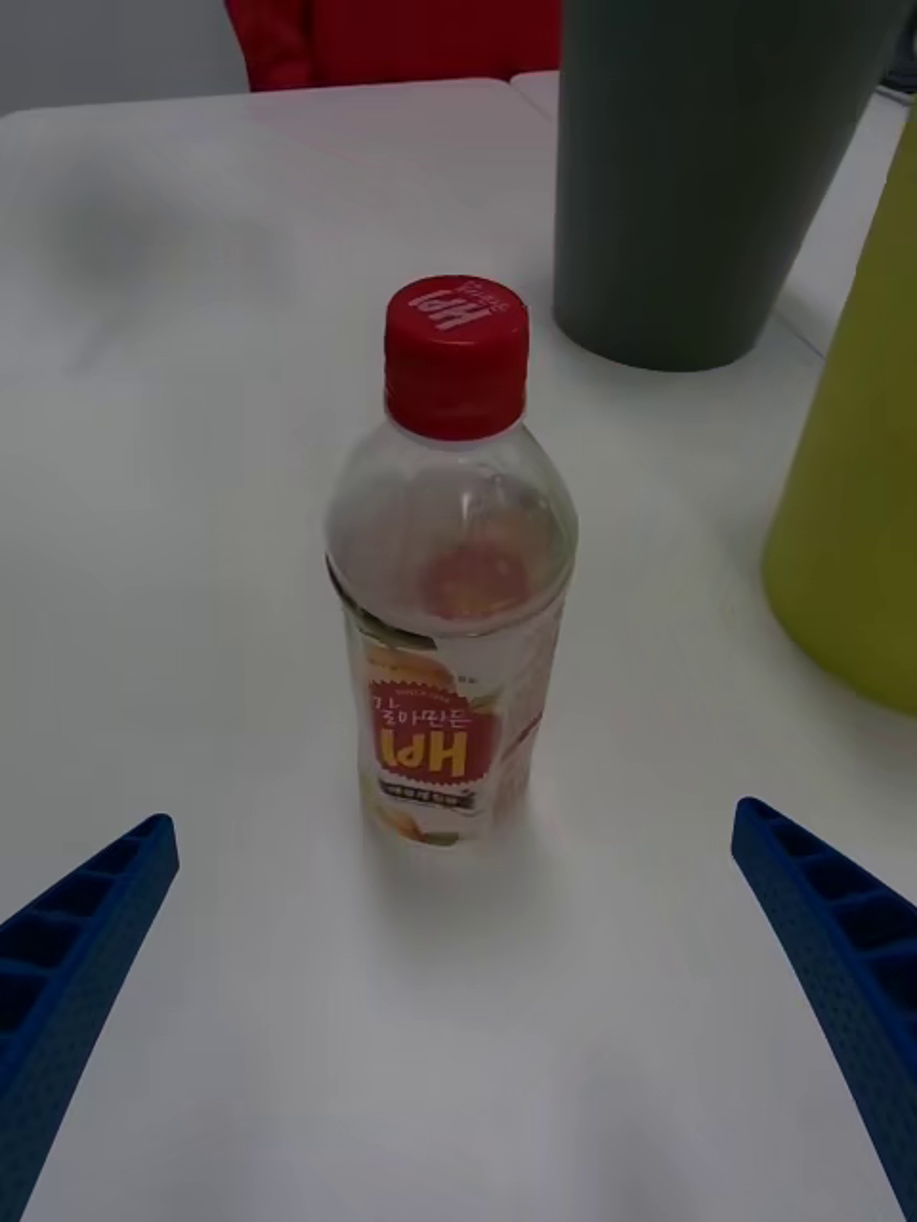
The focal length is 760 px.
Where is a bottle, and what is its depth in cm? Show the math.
Pixel: (449, 558)
Endpoints: (328, 535), (565, 584)
Size in pixels = sqrt((565 - 328)**2 + (584 - 535)**2) = 242 px
Physical size ~ 6.1 cm
Depth = focal length * physical size / size in pixels = 760 * 6.1 / 242 = 19.2 cm
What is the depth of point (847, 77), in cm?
38.2
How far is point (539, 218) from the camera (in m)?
0.673
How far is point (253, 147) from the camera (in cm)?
76.8
